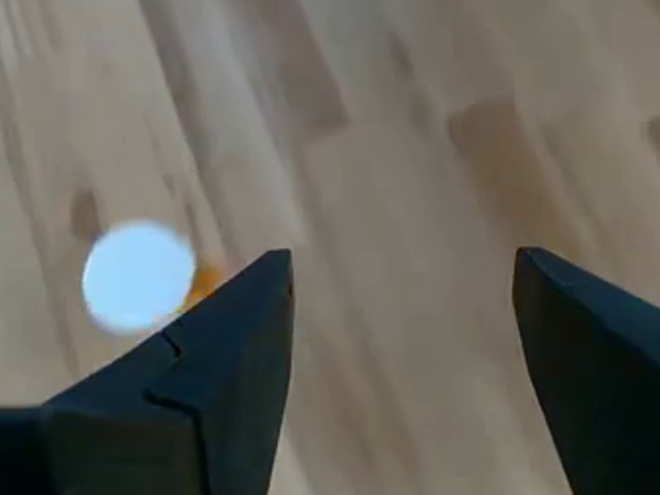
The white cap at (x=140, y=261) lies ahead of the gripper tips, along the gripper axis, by 5.5 inches.
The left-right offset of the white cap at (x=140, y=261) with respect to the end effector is 3.9 inches left.
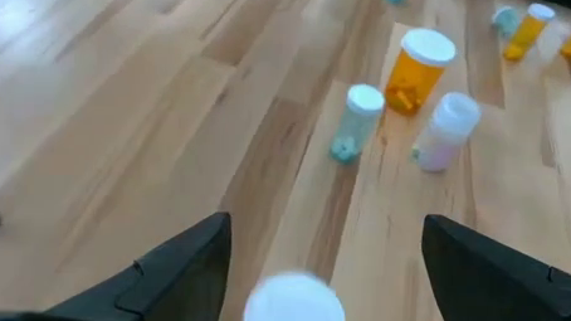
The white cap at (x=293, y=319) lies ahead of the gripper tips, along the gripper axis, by 1.8 inches.
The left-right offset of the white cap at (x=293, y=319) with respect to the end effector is 0.5 inches left.
